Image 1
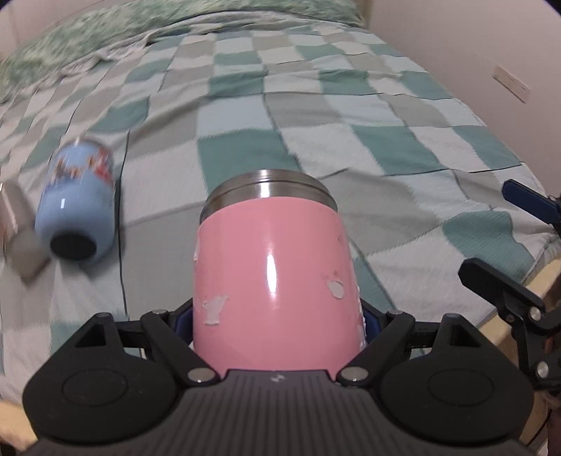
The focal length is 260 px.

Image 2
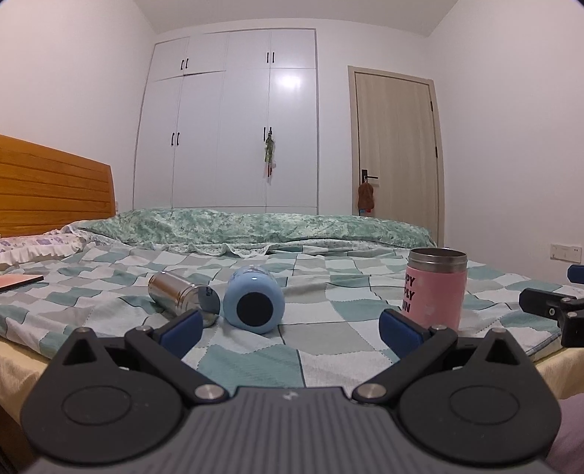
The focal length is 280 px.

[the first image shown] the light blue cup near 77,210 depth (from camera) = 16.5 centimetres.
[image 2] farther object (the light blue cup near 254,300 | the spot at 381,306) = The spot at 381,306.
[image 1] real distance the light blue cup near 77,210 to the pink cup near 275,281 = 18.2 centimetres.
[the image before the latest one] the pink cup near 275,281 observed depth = 8.9 centimetres.
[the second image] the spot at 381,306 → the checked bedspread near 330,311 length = 9.7 centimetres.
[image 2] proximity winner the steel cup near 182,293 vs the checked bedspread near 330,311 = The steel cup.
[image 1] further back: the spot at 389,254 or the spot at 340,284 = The spot at 389,254.
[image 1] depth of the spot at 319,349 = 8.4 centimetres.
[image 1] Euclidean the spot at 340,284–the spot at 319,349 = 2.7 centimetres.
